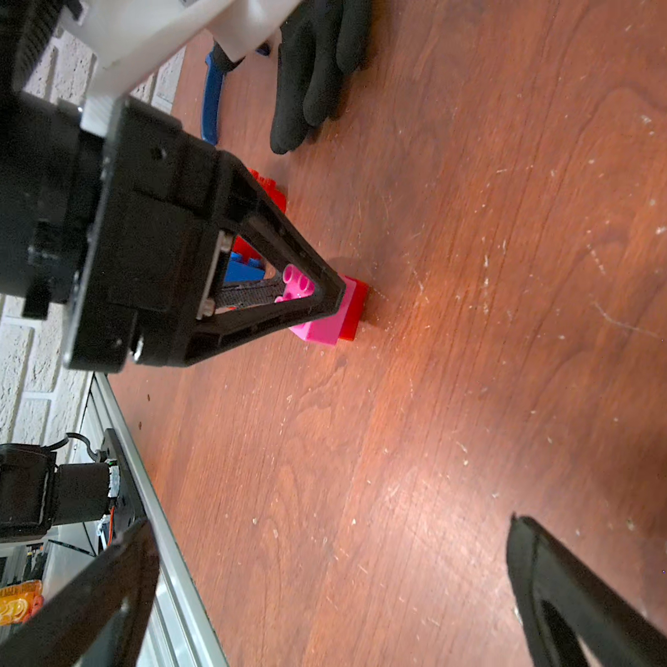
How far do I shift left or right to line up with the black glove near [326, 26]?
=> 0.3 in left
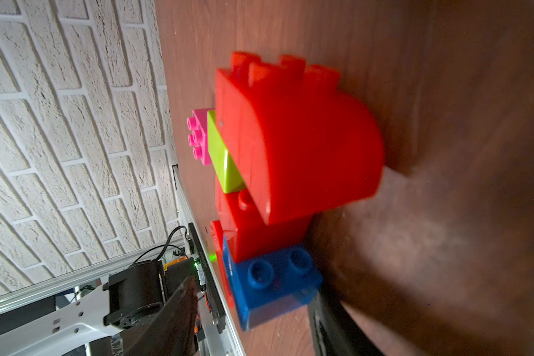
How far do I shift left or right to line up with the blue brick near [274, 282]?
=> 0.3 in right
